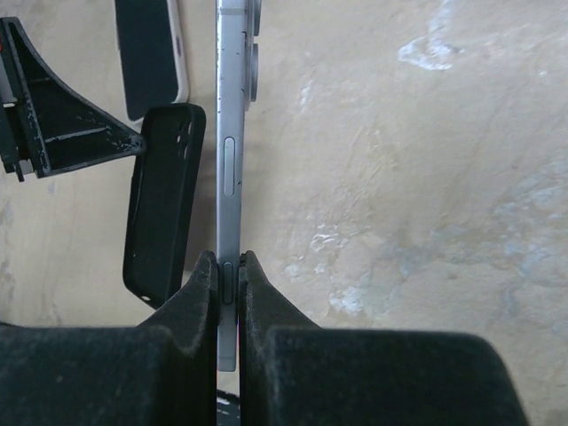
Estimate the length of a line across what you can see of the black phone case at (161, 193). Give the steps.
True size ~ 15.4 cm
Edges: (145, 302), (176, 104)
Size in the image = sqrt((176 - 145)**2 + (302 - 104)**2) = 200 px
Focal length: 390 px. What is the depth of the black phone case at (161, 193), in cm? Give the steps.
Distance from the camera = focal length * true size / size in the image = 390 * 15.4 / 200 = 30.0 cm
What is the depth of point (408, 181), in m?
0.240
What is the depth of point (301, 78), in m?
0.283
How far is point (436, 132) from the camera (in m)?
0.232
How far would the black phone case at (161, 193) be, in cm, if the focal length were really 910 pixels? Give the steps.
Distance from the camera = focal length * true size / size in the image = 910 * 15.4 / 200 = 70.1 cm
